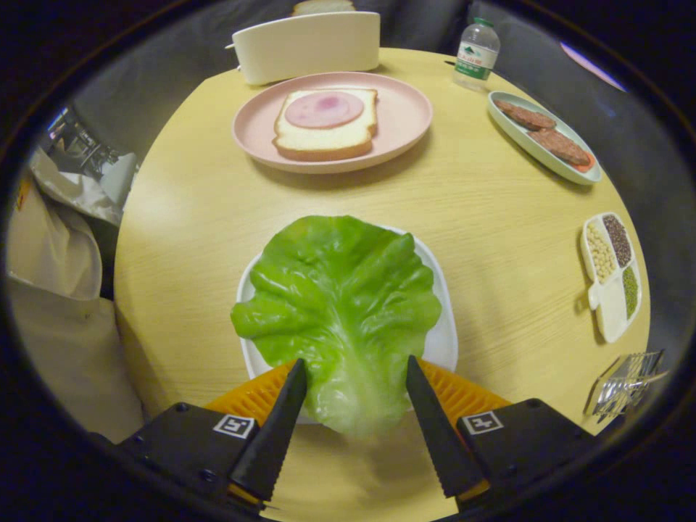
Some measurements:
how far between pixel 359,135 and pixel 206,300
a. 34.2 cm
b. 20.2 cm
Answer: b. 20.2 cm
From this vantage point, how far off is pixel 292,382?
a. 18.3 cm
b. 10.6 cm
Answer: b. 10.6 cm
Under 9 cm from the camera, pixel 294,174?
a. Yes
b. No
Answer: b. No
